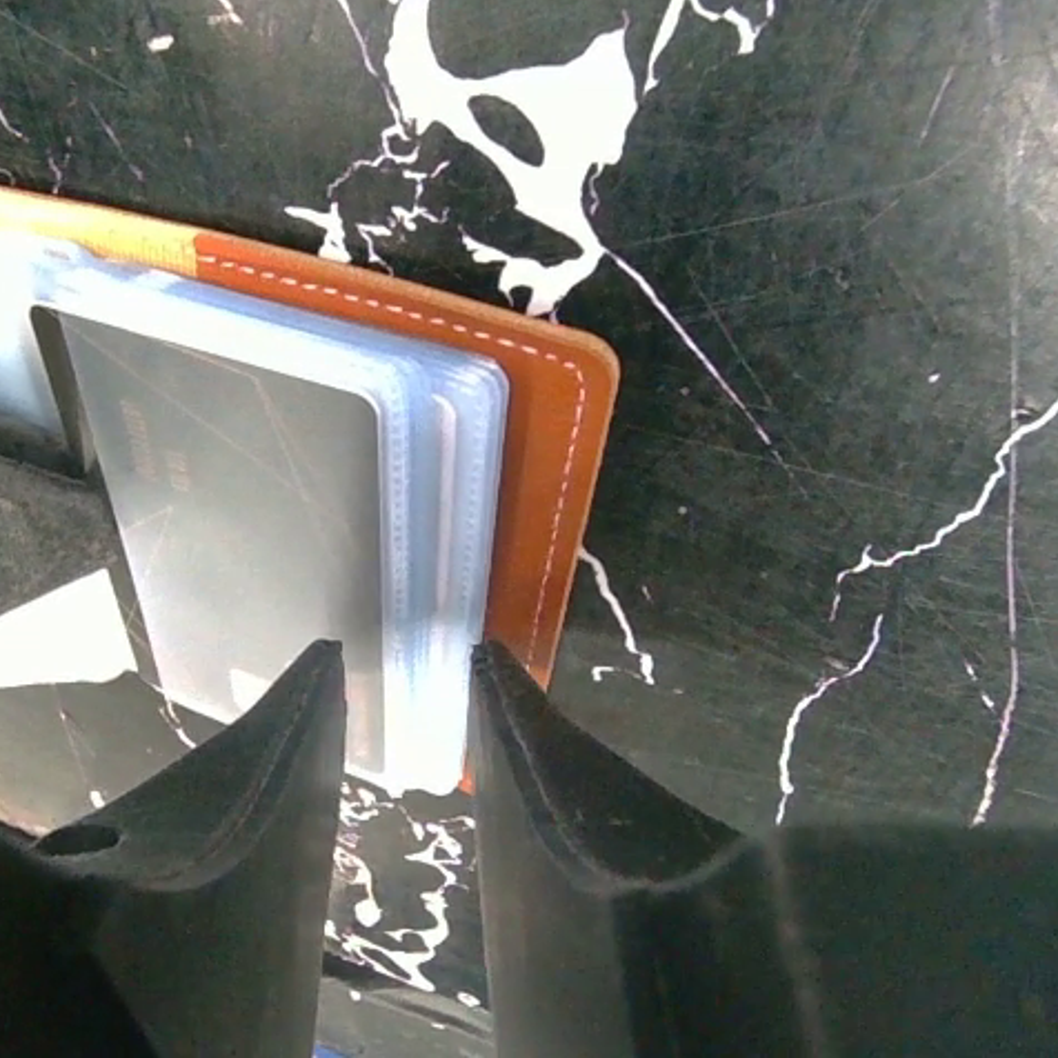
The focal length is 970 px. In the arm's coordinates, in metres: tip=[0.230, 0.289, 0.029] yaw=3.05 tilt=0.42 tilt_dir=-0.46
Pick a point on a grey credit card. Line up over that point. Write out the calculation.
Grey credit card: pixel (234, 452)
Going straight down, the gripper lands at: (410, 644)
Error right in the image ≈ -0.025 m
Error up in the image ≈ 0.032 m
Image right, in the arm's axes = (cos(yaw), sin(yaw)) = (cos(3.05), sin(3.05)) = (-0.996, 0.091)
Image up, in the arm's axes = (-sin(yaw), cos(yaw)) = (-0.091, -0.996)
Move = error right × image right + error up × image up = -0.025 × (-0.996, 0.091) + 0.032 × (-0.091, -0.996) = (0.022, -0.034) m
New position = tip + move = (0.230, 0.289) + (0.022, -0.034) = (0.252, 0.255) m
Length of the move = √(0.022² + (-0.034)²) = 0.040 m
Lined up already (within 0.02 m)? 0.040 ≥ 0.02, so no
